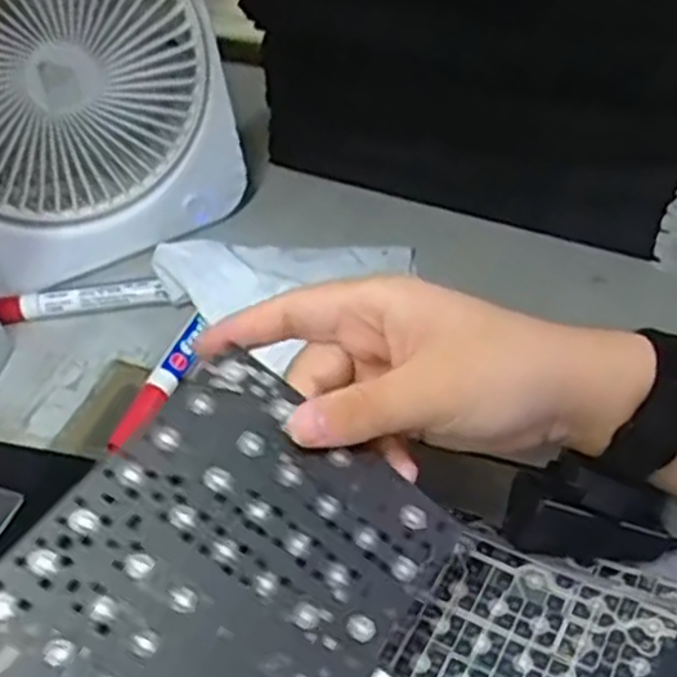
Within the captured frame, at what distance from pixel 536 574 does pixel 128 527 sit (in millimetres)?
176

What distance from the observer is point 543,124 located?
539 millimetres

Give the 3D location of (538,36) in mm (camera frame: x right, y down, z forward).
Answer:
(113, -165, 495)

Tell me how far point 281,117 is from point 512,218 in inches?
6.97

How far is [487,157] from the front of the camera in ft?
1.887

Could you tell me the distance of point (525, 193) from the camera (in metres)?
0.573

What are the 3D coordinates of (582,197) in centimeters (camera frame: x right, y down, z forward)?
(15.7, -8.8, 55.3)

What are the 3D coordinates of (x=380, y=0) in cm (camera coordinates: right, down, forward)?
(2.7, -19.3, 52.9)

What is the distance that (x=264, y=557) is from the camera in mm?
317

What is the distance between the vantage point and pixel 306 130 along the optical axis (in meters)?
0.630

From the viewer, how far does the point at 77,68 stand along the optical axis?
1.663 ft

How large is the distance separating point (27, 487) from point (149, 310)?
0.453ft

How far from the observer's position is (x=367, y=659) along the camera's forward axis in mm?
309

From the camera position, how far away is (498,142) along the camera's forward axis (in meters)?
0.563

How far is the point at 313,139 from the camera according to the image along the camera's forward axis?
2.078 feet
